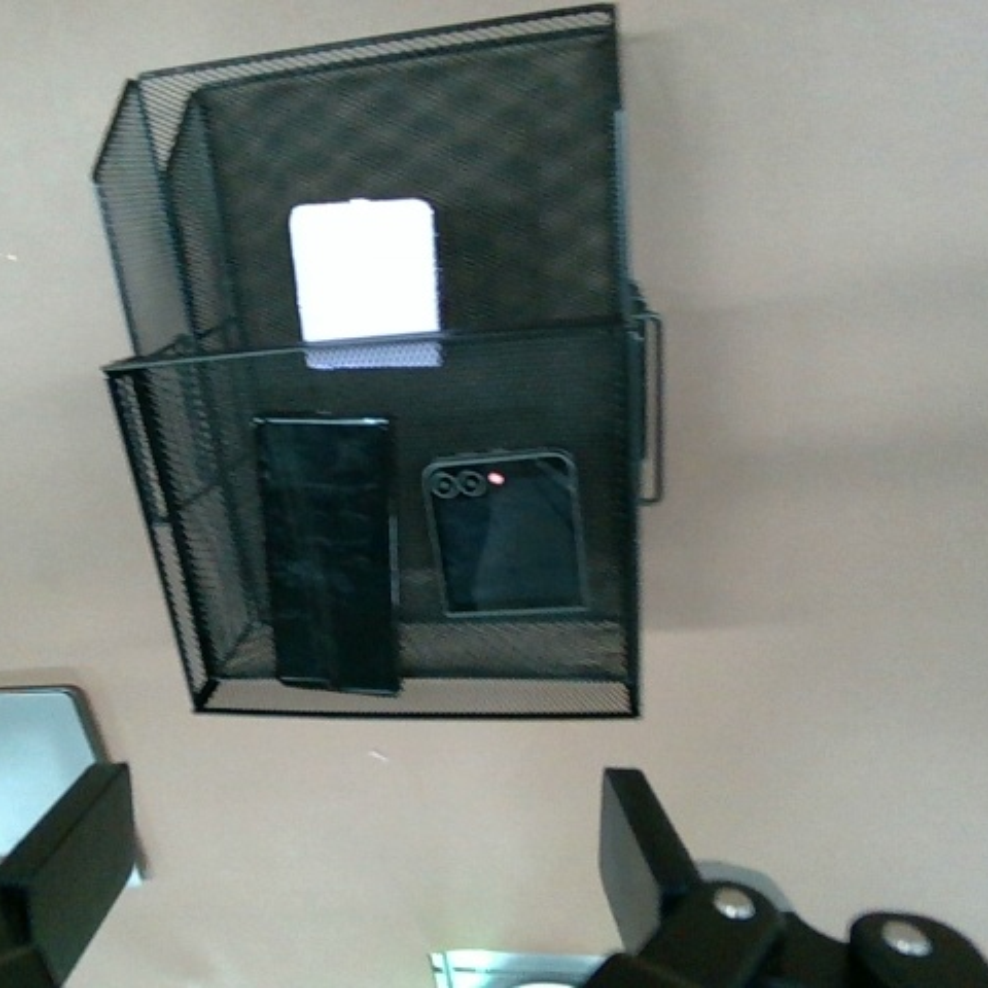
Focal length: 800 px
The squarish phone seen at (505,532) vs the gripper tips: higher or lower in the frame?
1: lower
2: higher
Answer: 2
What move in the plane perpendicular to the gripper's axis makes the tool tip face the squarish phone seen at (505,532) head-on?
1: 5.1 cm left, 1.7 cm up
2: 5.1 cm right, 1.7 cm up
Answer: 2
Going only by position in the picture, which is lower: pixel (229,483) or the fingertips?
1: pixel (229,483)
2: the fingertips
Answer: 2
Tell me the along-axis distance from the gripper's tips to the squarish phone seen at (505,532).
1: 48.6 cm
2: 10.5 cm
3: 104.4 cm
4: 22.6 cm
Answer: 4
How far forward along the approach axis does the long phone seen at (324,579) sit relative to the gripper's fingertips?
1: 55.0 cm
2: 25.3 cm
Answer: 2
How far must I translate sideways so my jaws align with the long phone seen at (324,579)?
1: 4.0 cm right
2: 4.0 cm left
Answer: 2
